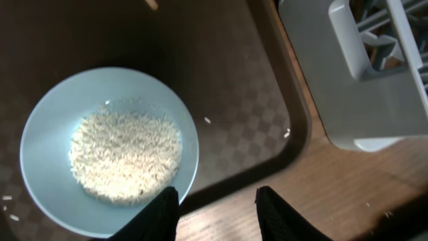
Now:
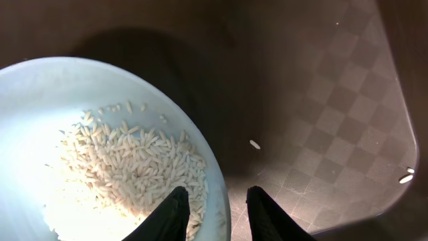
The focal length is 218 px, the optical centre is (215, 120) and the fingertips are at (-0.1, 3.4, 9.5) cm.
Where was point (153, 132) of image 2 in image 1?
[147, 115]
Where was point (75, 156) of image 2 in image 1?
[95, 132]
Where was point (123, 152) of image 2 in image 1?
[129, 127]
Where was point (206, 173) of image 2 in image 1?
[180, 138]
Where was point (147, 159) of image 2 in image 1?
[144, 131]
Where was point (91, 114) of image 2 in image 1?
[105, 106]
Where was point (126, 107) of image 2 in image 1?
[129, 101]
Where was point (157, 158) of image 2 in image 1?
[150, 130]
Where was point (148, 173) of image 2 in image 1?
[146, 139]
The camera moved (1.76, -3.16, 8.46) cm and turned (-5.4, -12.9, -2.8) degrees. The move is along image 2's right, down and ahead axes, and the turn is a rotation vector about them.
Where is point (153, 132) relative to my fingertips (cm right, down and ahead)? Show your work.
Same point in image 1: (147, 115)
Lens distortion: small
With the camera's turn undone = (147, 115) rotated by (5.4, 12.9, 2.8) degrees = (199, 93)
Shift in x = 199 − 153 = 46 px
Pixels from centre = 199 − 215 = -16 px
Depth = (focal length × move right − pixels from centre × move ahead) / shift = (218 × 1.76 − (-16) × 8.46) / 46 = (383.68 − (-135.36)) / 46 = 519.04 / 46 = 11.3 cm
Right of the camera = (x − centre x) × depth / focal length = (153 − 215) × 11.3 / 218 = -3.2 cm
Down from the camera = (y − centre y) × depth / focal length = (132 − 120) × 11.3 / 218 = 0.6 cm
Offset = (right, down, depth) − fingertips = (-3.2, 0.6, 11.3) − (-0.1, 3.4, 9.5) = (-3.1, -2.8, 1.8) cm
Between the fingers? no
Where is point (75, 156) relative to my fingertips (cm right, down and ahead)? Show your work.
Same point in image 1: (95, 132)
Lens distortion: small
With the camera's turn undone = (95, 132) rotated by (5.4, 12.9, 2.8) degrees = (153, 107)
Shift in x = 153 − 75 = 78 px
Pixels from centre = 153 − 215 = -62 px
Depth = (focal length × move right − pixels from centre × move ahead) / shift = (218 × 1.76 − (-62) × 8.46) / 78 = (383.68 − (-524.52)) / 78 = 908.2 / 78 = 11.6 cm
Right of the camera = (x − centre x) × depth / focal length = (75 − 215) × 11.6 / 218 = -7.4 cm
Down from the camera = (y − centre y) × depth / focal length = (156 − 120) × 11.6 / 218 = 1.9 cm
Offset = (right, down, depth) − fingertips = (-7.4, 1.9, 11.6) − (-0.1, 3.4, 9.5) = (-7.3, -1.5, 2.1) cm
Between the fingers? no
